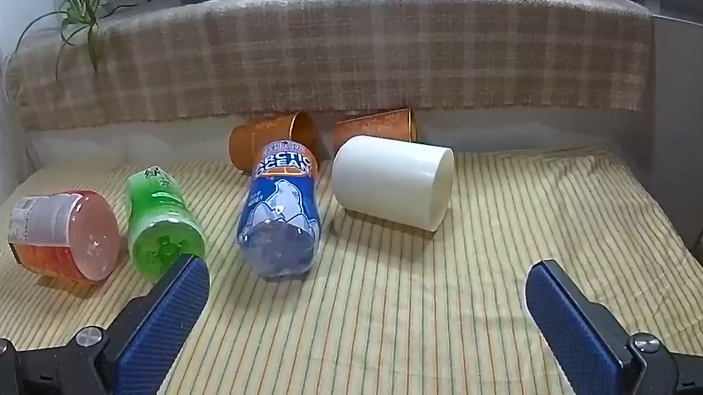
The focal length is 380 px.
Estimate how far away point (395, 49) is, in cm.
39.7
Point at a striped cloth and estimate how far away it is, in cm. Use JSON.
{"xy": [393, 382], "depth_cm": 20.8}
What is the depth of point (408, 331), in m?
0.244
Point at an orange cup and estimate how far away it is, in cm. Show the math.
Location: (248, 138)
Endpoints: (229, 152), (315, 131)
Size in the image = √((315 - 229)² + (152 - 131)²) = 89 px
Actual size ≈ 10.1 cm
Depth = focal length · actual size / size in the image = 380 · 10.1 / 89 = 43.1 cm
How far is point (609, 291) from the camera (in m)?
0.245
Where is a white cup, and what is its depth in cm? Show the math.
Location: (393, 180)
Endpoints: (385, 219), (398, 140)
Size in the image = √((398 - 385)² + (219 - 140)²) = 80 px
Actual size ≈ 7.0 cm
Depth = focal length · actual size / size in the image = 380 · 7.0 / 80 = 33.2 cm
